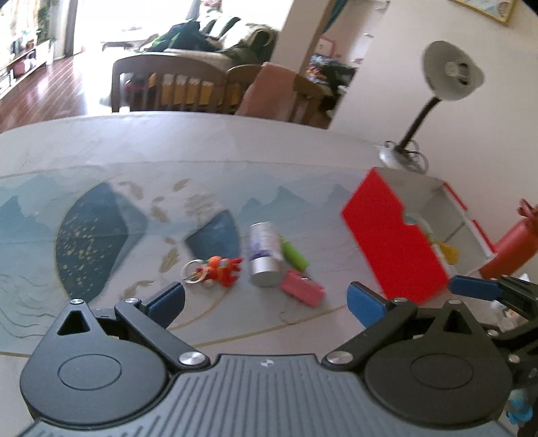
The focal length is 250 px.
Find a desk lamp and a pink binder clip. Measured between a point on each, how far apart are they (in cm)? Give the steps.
Desk lamp: pixel (453, 76), depth ~ 36.4 cm
Pink binder clip: pixel (303, 288), depth ~ 28.2 cm
Offset in the image plane ~ 54.0 cm
Depth offset = 36.4 - 28.2 = 8.2 cm
Straight-line distance = sqrt(offset in the image plane**2 + depth offset**2) = sqrt(54.0**2 + 8.2**2) = 54.6 cm
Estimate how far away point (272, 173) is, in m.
0.44
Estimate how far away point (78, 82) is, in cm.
205.7
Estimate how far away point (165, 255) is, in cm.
27.5
